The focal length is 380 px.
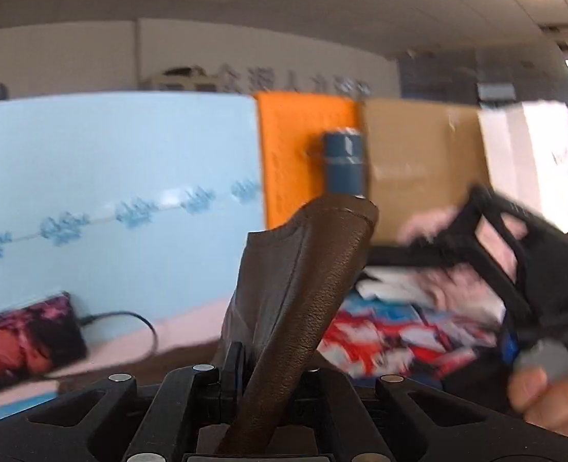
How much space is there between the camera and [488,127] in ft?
1.979

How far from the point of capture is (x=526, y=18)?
3.325 metres

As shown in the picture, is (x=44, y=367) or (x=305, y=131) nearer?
(x=44, y=367)

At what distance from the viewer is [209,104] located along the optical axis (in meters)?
0.470

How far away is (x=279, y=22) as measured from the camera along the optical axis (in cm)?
418.7

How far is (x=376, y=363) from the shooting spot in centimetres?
32.2

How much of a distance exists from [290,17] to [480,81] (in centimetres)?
307.6

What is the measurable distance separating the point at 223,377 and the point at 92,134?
345 mm

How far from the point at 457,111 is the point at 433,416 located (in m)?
0.723

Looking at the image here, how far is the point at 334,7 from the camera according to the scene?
12.327 feet

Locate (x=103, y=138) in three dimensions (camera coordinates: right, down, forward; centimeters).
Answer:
(-18.8, -10.0, 36.5)

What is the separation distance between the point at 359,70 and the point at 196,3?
279.4 cm

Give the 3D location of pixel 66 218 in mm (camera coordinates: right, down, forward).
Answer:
(-217, -15, 340)

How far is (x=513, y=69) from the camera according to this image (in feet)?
15.262

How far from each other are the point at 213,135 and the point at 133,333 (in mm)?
264

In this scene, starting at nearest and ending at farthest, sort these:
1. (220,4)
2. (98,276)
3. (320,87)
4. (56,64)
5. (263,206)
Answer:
(98,276)
(263,206)
(56,64)
(220,4)
(320,87)

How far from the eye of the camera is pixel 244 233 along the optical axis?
533 millimetres

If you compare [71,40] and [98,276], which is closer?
[98,276]

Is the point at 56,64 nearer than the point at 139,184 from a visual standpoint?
No

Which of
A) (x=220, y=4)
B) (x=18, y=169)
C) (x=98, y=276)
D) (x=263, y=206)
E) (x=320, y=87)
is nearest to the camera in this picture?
(x=18, y=169)

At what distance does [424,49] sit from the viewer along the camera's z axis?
5.120 meters

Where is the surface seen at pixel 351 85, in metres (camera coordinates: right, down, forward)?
(1.000, -2.121, 5.250)

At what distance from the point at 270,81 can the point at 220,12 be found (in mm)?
1114
